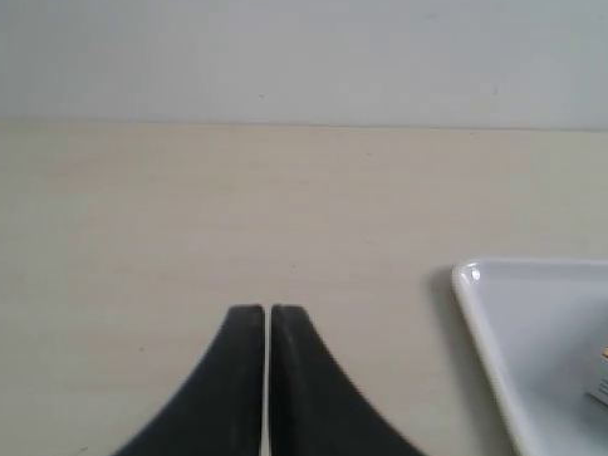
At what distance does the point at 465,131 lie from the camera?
2.243 ft

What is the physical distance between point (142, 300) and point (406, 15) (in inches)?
15.04

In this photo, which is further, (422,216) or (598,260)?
(422,216)

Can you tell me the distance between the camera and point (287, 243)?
0.488 metres

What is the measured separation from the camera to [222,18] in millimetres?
599

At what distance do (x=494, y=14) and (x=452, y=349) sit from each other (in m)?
0.366

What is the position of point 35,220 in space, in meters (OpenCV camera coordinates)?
(-0.220, -0.006, 0.499)

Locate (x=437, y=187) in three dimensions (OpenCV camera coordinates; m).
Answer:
(0.122, -0.037, 0.573)

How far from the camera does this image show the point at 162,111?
661mm

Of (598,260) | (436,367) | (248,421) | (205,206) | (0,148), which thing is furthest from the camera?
(0,148)

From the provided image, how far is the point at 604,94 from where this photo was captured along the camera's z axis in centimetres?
66.9

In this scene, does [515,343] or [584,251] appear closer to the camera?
[515,343]

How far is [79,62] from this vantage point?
62.3 cm

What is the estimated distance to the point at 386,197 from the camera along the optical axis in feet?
1.818

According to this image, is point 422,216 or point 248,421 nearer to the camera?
point 248,421

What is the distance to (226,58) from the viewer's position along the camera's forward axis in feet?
2.052

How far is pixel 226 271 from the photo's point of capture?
0.454m

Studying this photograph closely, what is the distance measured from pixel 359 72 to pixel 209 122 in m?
0.172

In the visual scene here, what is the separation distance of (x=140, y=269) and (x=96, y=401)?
0.121m

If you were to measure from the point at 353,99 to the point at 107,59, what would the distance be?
26.2cm

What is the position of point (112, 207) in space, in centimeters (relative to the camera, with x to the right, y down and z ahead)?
(-16.4, -1.7, 52.1)

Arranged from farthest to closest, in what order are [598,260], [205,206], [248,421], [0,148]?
[0,148] > [205,206] > [598,260] > [248,421]

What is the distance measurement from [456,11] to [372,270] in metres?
0.299
